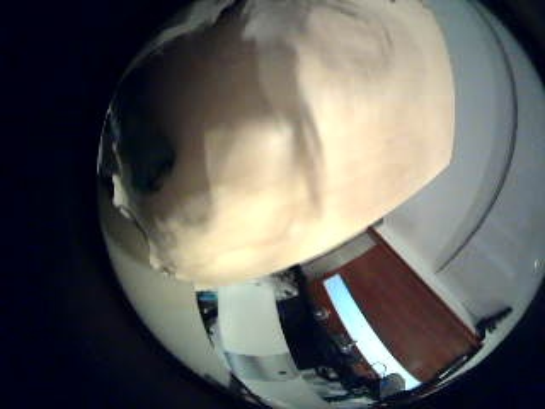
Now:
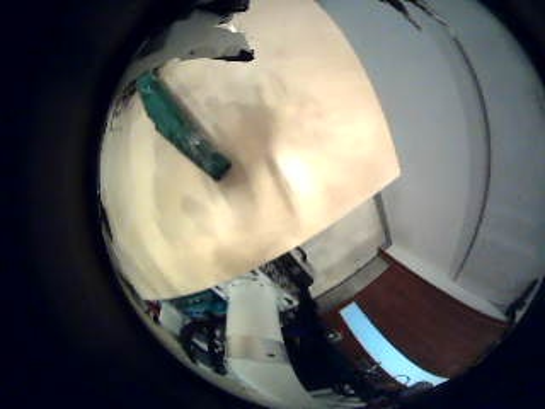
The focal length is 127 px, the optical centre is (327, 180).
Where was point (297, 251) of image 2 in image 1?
hidden
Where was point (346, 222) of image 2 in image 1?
hidden
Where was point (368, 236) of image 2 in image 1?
hidden
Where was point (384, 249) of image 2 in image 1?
[374, 228]
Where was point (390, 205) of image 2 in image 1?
hidden
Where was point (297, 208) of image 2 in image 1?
[340, 199]
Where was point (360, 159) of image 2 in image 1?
[432, 133]
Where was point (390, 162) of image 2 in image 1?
[449, 148]
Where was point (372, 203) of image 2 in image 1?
hidden
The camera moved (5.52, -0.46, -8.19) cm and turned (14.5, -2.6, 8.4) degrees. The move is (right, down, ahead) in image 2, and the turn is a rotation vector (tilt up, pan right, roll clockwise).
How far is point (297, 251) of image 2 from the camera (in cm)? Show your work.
Match in image 1: hidden, so can't triangulate
Depth ≈ 89.6 cm
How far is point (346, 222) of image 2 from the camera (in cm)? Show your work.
Match in image 1: hidden, so can't triangulate
Depth ≈ 106.0 cm
